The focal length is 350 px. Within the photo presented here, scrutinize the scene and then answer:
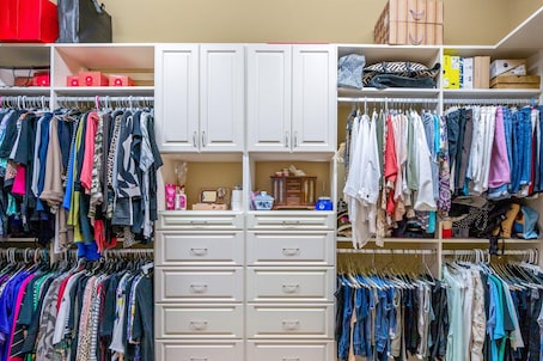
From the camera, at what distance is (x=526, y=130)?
87.3 inches

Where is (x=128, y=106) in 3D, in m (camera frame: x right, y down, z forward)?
(-1.05, -0.54, 2.71)

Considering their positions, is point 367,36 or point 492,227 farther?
point 367,36

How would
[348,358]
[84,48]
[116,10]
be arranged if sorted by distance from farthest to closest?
[116,10]
[84,48]
[348,358]

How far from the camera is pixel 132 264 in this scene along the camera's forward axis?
2608mm

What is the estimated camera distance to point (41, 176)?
2331mm

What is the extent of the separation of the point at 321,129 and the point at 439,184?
892mm

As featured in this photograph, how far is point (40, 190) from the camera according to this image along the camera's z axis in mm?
2309

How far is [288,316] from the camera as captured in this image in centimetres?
237

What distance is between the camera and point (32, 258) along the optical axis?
8.78 ft

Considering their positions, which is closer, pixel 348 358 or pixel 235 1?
pixel 348 358

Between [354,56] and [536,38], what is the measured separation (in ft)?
4.19

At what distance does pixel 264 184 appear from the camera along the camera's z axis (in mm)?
2944

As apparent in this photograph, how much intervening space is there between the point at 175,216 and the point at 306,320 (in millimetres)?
1161

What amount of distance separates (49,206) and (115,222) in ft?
1.57

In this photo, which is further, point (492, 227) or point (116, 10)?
point (116, 10)

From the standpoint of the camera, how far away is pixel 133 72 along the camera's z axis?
315 centimetres

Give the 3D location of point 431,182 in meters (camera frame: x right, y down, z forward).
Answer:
(1.05, 0.01, 2.21)

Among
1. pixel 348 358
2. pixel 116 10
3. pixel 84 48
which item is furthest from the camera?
pixel 116 10

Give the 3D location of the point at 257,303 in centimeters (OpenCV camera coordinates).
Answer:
(-9, 85, 239)

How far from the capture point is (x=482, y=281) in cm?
216

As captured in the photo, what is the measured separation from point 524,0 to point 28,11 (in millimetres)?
3804

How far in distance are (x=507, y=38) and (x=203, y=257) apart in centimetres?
263
